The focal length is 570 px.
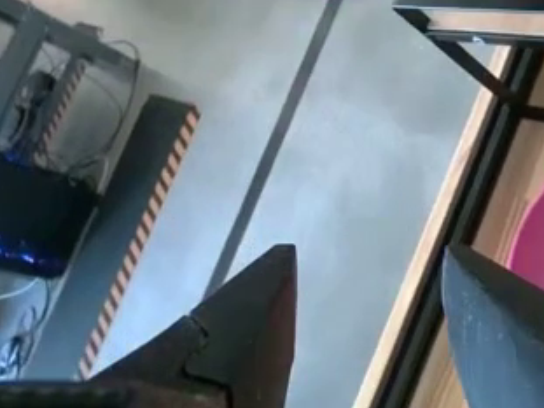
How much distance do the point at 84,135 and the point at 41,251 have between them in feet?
2.345

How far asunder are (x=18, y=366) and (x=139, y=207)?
106.9cm

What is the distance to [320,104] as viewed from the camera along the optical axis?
192.2 cm

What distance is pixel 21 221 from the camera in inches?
105.47

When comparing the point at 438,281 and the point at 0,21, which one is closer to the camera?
the point at 438,281

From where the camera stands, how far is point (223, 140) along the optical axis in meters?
2.266

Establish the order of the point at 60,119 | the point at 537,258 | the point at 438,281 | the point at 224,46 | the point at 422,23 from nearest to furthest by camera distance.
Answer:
the point at 422,23 → the point at 537,258 → the point at 438,281 → the point at 224,46 → the point at 60,119

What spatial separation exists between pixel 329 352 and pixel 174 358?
5.234 ft

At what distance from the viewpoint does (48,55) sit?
3093mm

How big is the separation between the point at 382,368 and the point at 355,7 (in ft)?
5.673

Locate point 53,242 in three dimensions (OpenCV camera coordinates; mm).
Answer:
(-1026, 178, 2794)

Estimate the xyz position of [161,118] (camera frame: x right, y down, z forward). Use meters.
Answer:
(-0.503, -0.399, 2.659)

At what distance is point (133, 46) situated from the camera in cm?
311.6

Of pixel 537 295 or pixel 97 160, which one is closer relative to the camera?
pixel 537 295

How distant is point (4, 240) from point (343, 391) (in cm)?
181.3

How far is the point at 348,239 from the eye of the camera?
1.666 metres

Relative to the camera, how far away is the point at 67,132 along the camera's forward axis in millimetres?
3343

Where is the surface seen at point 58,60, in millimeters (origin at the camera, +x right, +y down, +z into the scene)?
(-1131, -769, 3094)

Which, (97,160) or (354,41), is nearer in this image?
(354,41)

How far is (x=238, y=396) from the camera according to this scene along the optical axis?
6.2 cm

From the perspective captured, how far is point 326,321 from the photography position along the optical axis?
5.389ft

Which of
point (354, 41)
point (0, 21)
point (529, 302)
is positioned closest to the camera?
point (529, 302)

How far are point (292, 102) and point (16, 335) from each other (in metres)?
1.972
